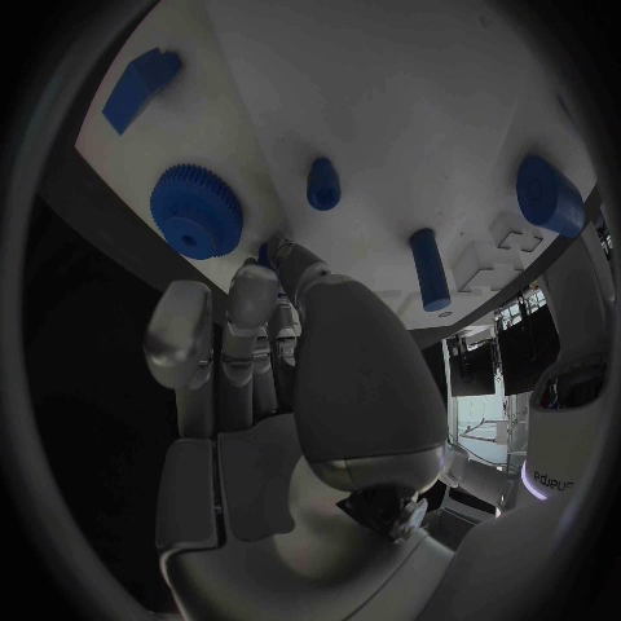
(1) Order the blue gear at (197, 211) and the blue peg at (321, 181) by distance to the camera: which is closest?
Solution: the blue peg
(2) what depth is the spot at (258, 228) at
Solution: 4.5 inches
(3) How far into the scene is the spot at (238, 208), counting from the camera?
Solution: 3.7 inches
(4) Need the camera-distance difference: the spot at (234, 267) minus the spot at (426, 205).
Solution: 3.2 inches
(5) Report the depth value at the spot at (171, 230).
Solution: 3.2 inches
